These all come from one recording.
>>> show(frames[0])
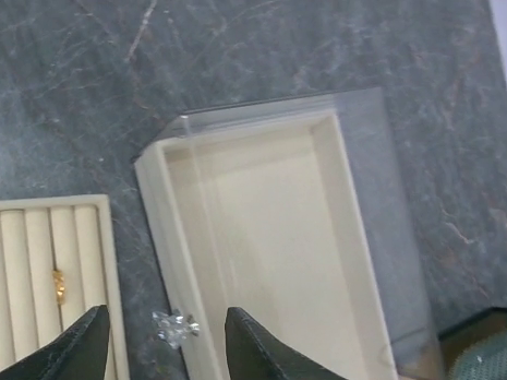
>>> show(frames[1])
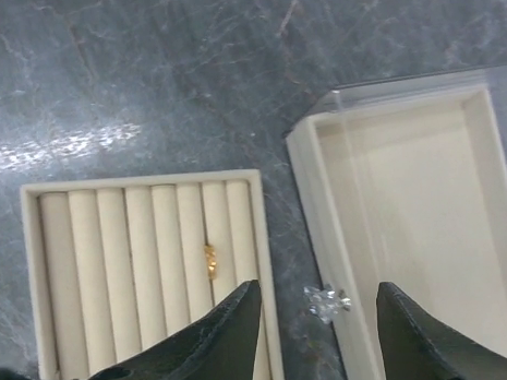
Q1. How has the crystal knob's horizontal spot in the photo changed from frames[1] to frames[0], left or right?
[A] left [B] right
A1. A

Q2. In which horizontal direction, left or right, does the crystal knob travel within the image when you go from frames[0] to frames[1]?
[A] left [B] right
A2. B

